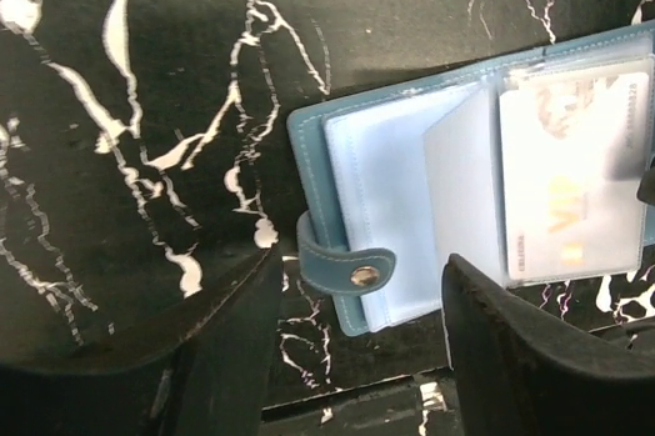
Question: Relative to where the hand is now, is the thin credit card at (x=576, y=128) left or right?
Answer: Right for the thin credit card at (x=576, y=128).

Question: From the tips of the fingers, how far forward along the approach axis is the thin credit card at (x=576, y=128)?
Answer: Roughly 6.1 cm.

